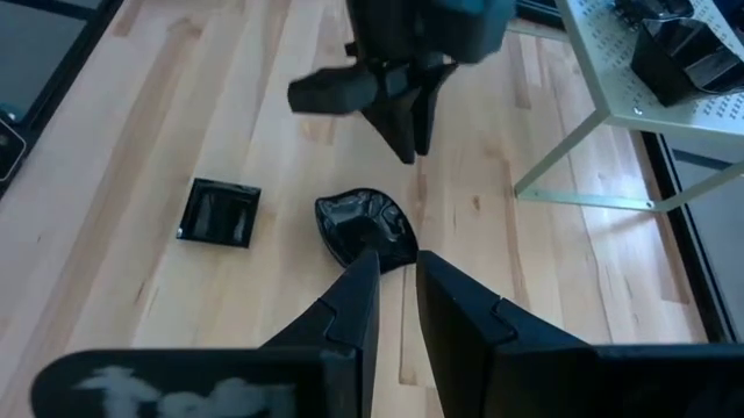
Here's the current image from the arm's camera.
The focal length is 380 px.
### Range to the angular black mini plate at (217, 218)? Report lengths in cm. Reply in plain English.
Measured from the camera, the angular black mini plate at (217, 218) is 34.7 cm away.

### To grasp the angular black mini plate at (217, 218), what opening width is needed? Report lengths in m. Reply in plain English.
The angular black mini plate at (217, 218) has a width of 0.061 m.

